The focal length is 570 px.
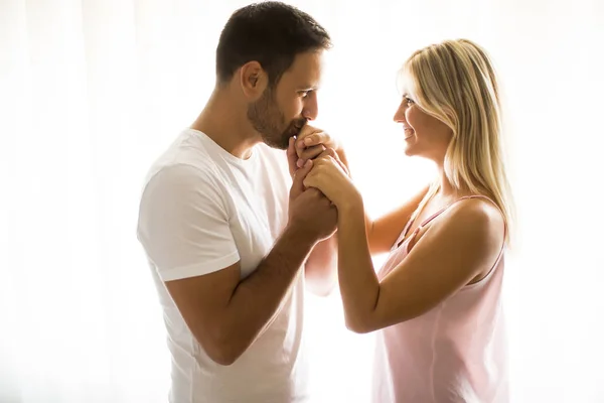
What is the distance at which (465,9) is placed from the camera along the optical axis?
1483 millimetres

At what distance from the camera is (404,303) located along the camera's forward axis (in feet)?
3.72

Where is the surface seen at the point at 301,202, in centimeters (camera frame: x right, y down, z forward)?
(0, 0, 119)

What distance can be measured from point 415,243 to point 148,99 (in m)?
0.90

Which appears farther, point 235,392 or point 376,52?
point 376,52

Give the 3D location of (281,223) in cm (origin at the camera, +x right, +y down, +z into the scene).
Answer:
(-5, 5, 132)

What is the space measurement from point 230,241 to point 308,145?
0.29 meters

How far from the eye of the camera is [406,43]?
1.50 metres

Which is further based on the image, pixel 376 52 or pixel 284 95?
pixel 376 52

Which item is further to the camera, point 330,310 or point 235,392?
point 330,310

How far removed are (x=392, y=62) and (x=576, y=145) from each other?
1.75 feet

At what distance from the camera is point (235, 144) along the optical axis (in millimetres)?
1226

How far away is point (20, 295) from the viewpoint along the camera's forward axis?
187 cm

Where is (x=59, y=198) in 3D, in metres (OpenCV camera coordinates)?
(-0.75, -0.01, 1.79)

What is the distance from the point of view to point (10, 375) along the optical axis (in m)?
1.96

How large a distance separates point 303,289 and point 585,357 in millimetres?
867

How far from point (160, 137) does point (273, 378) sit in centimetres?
80

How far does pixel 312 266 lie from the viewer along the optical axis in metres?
1.42

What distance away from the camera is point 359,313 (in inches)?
45.2

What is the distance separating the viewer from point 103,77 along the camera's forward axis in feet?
5.57

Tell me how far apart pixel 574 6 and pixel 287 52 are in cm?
81
